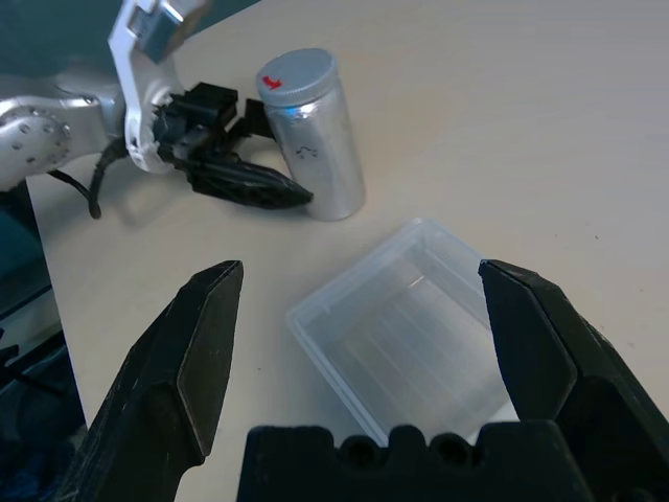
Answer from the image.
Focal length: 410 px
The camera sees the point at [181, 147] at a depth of 27.8 cm.
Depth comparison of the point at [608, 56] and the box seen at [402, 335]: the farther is the point at [608, 56].
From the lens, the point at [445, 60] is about 42.9 cm away.
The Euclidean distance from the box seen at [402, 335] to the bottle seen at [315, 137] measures 13.1 cm.
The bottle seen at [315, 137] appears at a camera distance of 25.6 cm.
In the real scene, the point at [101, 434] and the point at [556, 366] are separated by 8.5 cm, point to point.
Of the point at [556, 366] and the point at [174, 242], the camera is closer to the point at [556, 366].
